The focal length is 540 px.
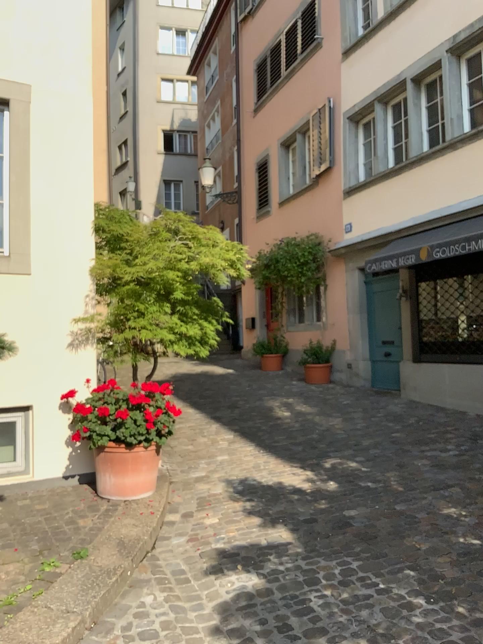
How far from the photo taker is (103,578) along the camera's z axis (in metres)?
2.72

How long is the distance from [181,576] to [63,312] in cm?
235

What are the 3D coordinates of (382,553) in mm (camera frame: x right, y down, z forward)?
(807, 1346, 3119)

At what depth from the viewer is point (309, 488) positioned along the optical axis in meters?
4.30

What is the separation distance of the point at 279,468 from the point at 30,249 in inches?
112

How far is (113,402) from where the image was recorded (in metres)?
4.03

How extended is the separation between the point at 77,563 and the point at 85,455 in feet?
5.32

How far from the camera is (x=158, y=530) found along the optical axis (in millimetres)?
3514

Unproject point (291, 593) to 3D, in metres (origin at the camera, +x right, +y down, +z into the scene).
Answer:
(0.25, 1.38, 2.72)

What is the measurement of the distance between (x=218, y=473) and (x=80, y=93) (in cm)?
346

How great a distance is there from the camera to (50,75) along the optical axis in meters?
4.41

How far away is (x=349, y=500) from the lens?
3.98 metres

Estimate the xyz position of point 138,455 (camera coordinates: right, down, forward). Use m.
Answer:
(-0.76, 0.99, 3.96)

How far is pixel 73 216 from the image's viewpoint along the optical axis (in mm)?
4449

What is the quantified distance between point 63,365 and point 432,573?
120 inches

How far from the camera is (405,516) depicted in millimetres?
3664

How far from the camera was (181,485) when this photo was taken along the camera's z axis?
4465 millimetres

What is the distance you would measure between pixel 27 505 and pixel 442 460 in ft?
11.6
